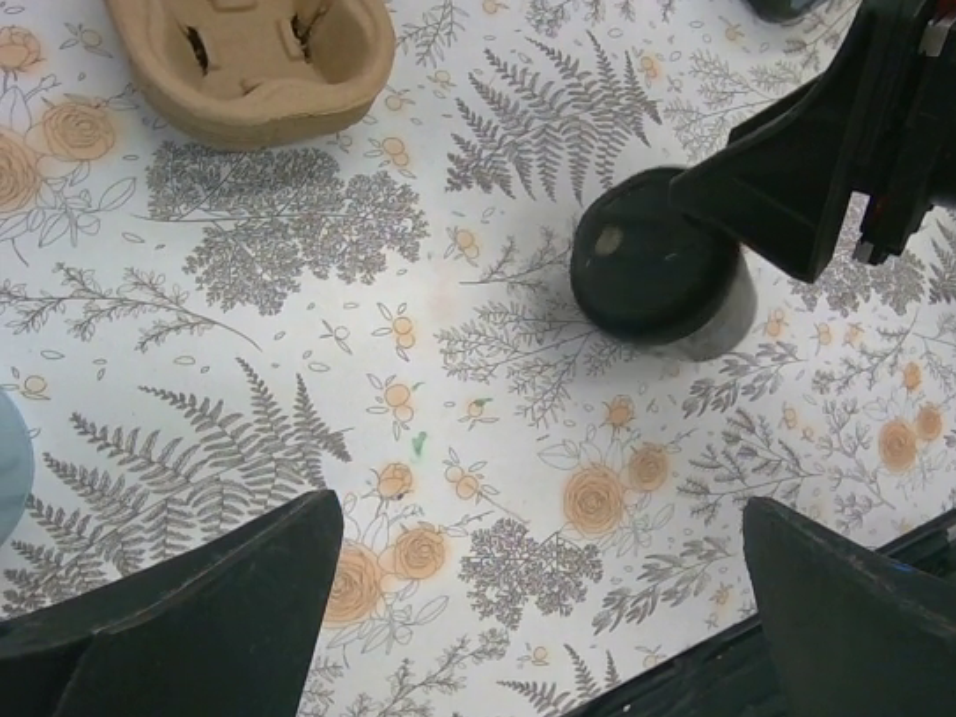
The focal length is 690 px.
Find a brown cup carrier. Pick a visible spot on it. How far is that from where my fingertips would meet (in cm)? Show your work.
Where the fingertips would meet: pixel (539, 512), depth ≈ 14.9 cm
Brown cup carrier: pixel (300, 66), depth ≈ 32.4 cm
Ahead = object depth - fingertip depth = 32.4 - 14.9 = 17.5 cm
Right of the fingertips ≈ -11.5 cm
Down from the fingertips ≈ -19.0 cm
Distance = √(ahead² + right² + down²) = √(17.5² + (-11.5)² + (-19.0)²) = 28.3 cm
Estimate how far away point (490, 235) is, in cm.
38.7
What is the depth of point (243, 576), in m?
0.10
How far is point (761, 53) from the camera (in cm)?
48.0
